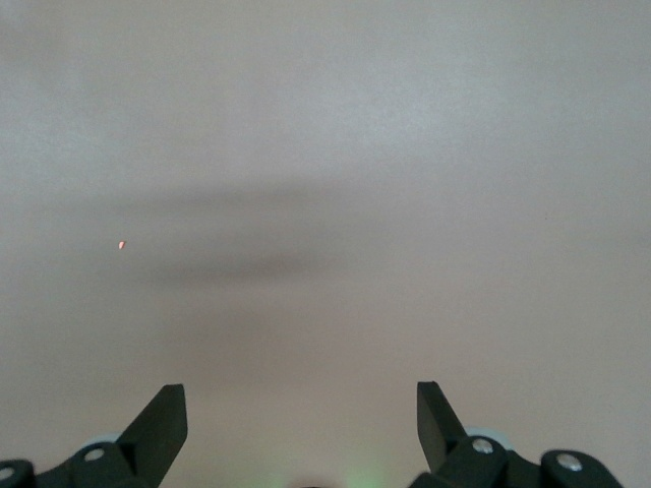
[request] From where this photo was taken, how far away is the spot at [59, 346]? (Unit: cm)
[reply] ~65.6 centimeters
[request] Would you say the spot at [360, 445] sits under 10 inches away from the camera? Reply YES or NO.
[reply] NO
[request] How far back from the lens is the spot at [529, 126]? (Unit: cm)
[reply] ~55.8 centimeters
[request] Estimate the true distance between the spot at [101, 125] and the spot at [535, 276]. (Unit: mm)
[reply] ~692 millimeters
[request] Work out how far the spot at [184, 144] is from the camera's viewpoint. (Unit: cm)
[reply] ~57.4 centimeters
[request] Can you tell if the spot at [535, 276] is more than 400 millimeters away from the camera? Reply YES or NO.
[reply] YES
